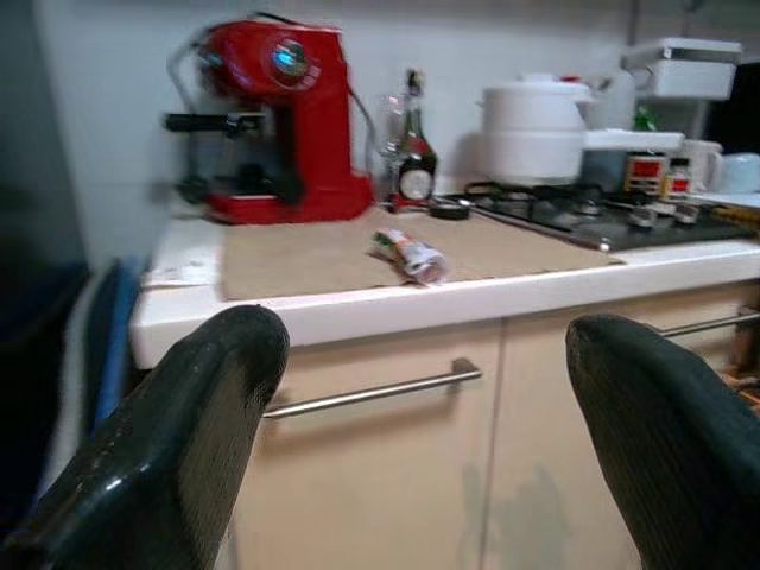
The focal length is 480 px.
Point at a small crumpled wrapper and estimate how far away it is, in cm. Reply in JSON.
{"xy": [406, 253], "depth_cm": 46.0}
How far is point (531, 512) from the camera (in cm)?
59.7
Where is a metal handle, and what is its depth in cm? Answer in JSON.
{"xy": [374, 391], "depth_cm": 44.2}
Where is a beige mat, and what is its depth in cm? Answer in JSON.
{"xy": [355, 251], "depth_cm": 55.3}
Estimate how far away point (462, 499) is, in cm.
54.6
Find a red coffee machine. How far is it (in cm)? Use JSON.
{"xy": [267, 120], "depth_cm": 76.3}
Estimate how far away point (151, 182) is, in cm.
85.6
